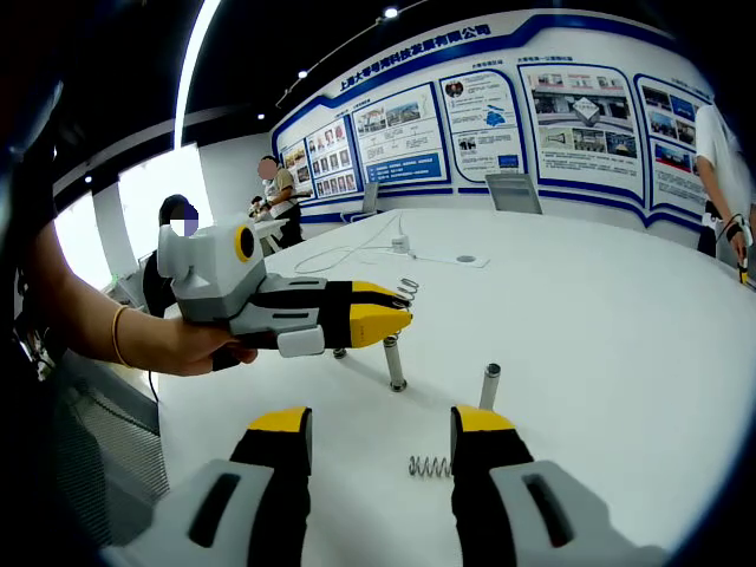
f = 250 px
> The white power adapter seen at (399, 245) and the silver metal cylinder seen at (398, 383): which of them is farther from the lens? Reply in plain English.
The farther one is the white power adapter.
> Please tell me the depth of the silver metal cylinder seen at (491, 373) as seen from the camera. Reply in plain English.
It's roughly 151 millimetres from the lens.
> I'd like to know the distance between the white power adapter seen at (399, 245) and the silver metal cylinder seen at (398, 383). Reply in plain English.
Close to 405 millimetres.
